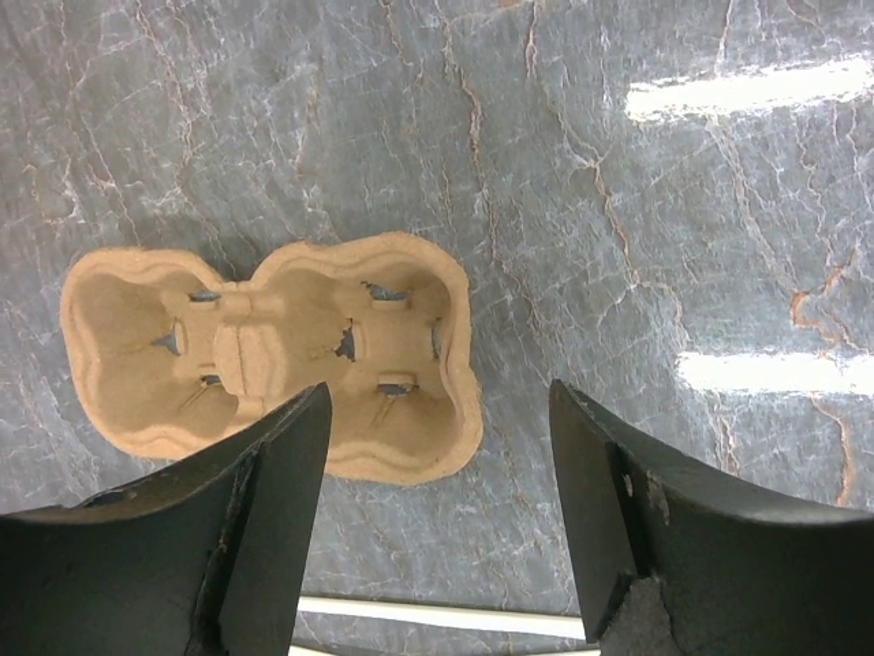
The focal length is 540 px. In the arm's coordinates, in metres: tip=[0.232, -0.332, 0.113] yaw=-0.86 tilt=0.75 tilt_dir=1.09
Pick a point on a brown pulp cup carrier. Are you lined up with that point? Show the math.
Brown pulp cup carrier: pixel (186, 354)
Going straight down, the gripper lands at: (514, 331)
Offset right in the picture ≈ -0.183 m
Offset up in the picture ≈ -0.023 m
Picture right, in the arm's axes = (cos(yaw), sin(yaw)) = (cos(-0.86), sin(-0.86)) = (0.652, -0.758)
Picture up, in the arm's axes = (-sin(yaw), cos(yaw)) = (0.758, 0.652)
Move = offset right * picture right + offset up * picture up = -0.183 * (0.652, -0.758) + (-0.023) * (0.758, 0.652) = (-0.137, 0.124) m
Target = tip + move = (0.232, -0.332) + (-0.137, 0.124) = (0.095, -0.208) m
Distance to move = sqrt((-0.137)^2 + 0.124^2) = 0.185 m
Lined up (within 0.02 m)? 0.185 >= 0.02, so no
